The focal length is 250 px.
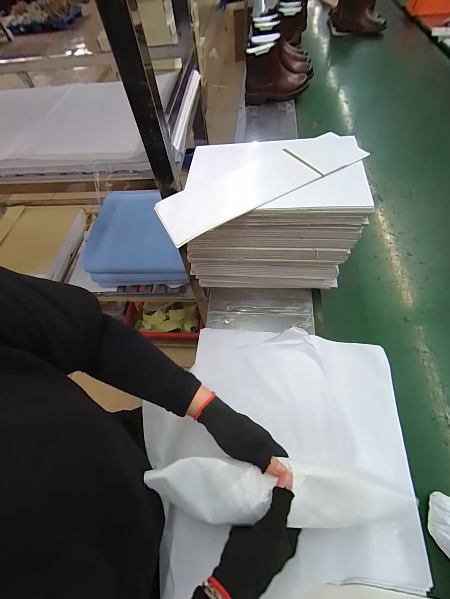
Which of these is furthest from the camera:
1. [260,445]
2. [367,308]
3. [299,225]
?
[367,308]

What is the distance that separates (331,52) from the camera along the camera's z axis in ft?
5.270

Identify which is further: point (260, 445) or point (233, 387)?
point (233, 387)

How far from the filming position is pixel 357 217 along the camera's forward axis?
39.2cm

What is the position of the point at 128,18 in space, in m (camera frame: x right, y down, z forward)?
(-0.120, -0.350, 0.318)

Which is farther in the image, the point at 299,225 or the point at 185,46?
the point at 185,46

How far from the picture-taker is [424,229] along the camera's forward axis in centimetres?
70.7

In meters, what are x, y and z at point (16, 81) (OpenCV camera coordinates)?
(-0.630, -0.658, 0.769)

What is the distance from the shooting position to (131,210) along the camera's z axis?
0.950m

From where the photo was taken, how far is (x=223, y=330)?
1.785 ft

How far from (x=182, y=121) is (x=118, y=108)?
29.1cm

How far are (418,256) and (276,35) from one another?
1.000 m

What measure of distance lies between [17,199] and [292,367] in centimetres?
130.5

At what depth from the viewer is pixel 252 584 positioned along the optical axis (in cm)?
27.9

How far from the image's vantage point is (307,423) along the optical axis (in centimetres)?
46.8

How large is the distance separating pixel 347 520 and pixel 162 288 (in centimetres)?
77.2

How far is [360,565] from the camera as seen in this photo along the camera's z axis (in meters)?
0.367

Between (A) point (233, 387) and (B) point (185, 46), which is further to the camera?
(B) point (185, 46)

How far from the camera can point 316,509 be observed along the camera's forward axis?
0.322m

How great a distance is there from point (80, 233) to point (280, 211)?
1024 mm

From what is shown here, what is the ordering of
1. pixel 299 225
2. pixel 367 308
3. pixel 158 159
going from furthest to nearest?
pixel 367 308 → pixel 158 159 → pixel 299 225

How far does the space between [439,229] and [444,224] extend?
0.089ft

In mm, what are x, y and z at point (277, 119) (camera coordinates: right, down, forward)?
(217, -748, 1056)
